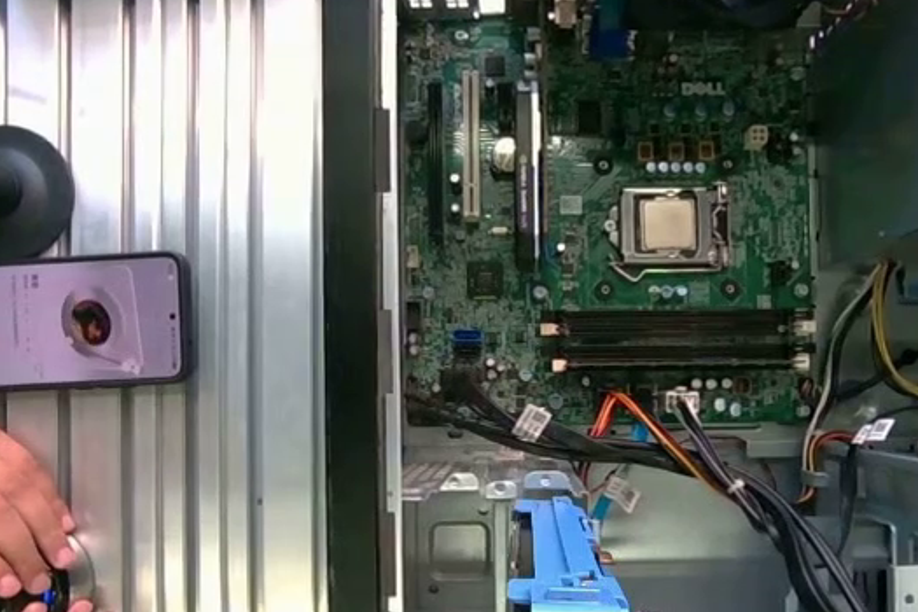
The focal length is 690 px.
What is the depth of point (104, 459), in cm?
42.6
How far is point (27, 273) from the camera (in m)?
0.414
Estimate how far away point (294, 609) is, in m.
0.425
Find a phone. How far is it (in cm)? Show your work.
Pixel: (62, 322)
Opposite edges: (71, 257), (79, 386)
Size in pixels = sqrt((79 - 71)^2 + (386 - 257)^2) = 129 px
True size: about 7.8 cm
Distance from the camera = focal length * true size / size in pixels = 690 * 7.8 / 129 = 41.7 cm
